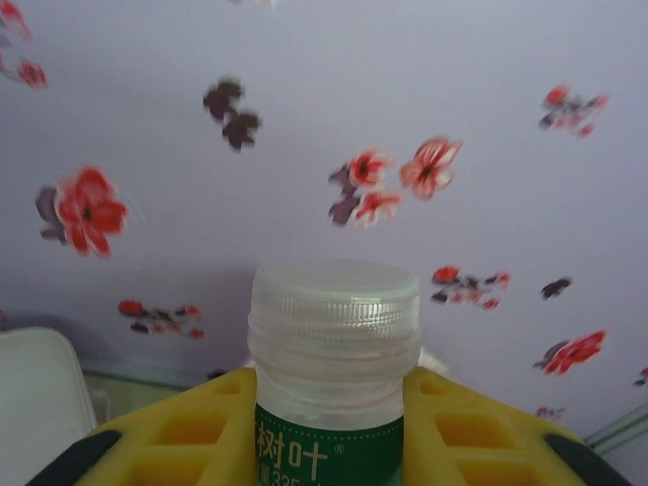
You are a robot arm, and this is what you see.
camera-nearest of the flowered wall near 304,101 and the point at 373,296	the point at 373,296
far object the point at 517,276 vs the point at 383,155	the point at 517,276
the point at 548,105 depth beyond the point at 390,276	28.2 centimeters
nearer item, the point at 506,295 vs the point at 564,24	the point at 564,24
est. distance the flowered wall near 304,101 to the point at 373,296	31.6 centimeters
